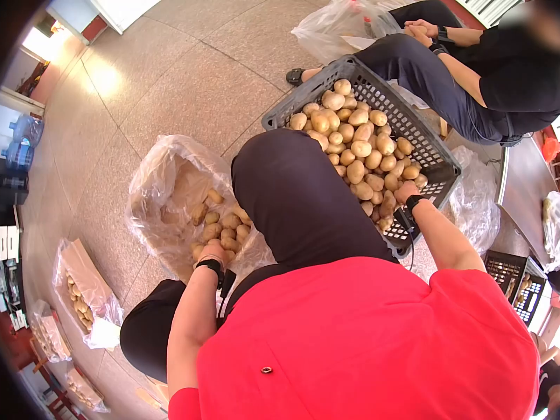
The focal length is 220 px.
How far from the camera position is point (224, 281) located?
1.589 ft

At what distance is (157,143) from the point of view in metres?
0.56

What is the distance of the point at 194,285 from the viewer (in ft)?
1.30

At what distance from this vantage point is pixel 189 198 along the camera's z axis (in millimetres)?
735

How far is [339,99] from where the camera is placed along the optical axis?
54.6cm

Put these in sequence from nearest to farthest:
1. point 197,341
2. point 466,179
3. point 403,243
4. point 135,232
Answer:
point 197,341 < point 403,243 < point 135,232 < point 466,179

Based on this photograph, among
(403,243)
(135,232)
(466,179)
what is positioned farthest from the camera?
(466,179)

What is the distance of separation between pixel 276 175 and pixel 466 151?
89.4 cm

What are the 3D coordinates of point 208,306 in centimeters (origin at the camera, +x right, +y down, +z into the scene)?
(-14.0, 18.1, 36.5)

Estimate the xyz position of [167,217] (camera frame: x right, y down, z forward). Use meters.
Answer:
(-0.422, 0.027, 0.725)

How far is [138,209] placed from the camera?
56.6cm

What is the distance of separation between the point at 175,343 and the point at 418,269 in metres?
0.85

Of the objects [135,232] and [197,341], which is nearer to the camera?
[197,341]

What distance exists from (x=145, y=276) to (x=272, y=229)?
77.6 cm

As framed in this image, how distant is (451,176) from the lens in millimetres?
492

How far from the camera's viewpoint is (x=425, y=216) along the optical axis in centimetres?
39.6

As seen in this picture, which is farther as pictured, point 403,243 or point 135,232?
point 135,232

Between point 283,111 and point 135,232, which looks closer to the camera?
point 283,111

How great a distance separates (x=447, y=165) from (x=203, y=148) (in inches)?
29.01

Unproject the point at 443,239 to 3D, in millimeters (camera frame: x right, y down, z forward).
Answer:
(308, 56, 321)

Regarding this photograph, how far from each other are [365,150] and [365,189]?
11.1 centimetres

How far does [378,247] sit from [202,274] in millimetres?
355

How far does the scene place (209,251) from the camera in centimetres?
53.7
